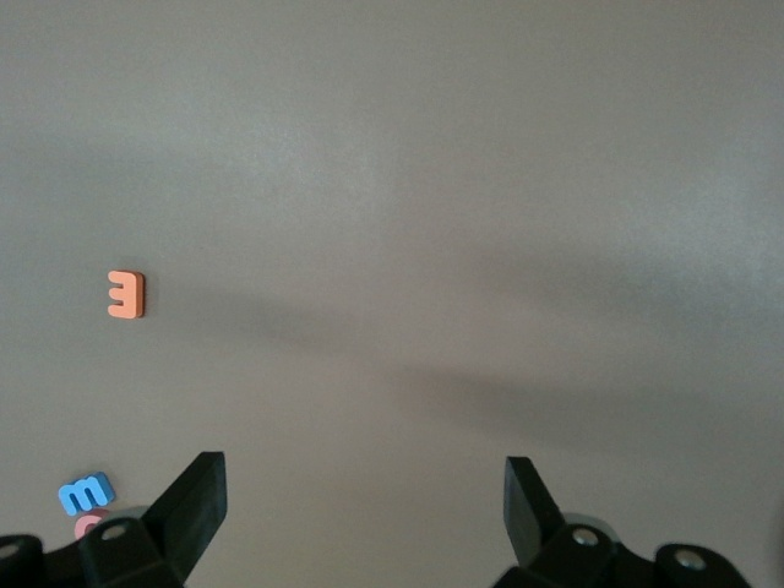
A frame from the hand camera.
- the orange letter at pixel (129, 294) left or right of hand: left
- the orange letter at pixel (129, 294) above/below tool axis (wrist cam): up: 2.0 inches
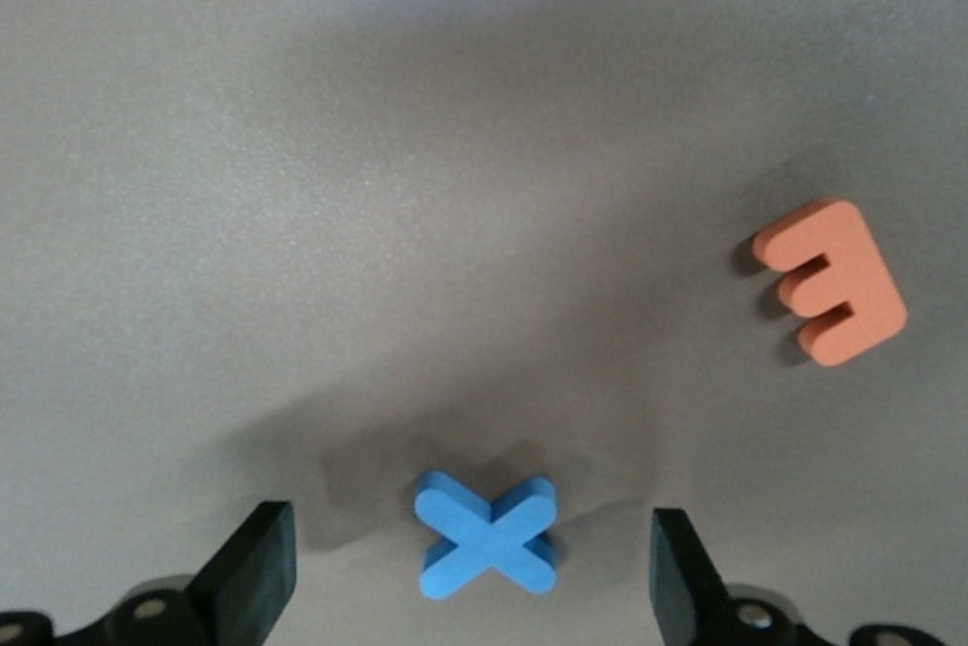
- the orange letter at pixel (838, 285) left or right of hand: right
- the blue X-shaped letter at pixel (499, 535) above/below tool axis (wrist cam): up: 0.4 inches
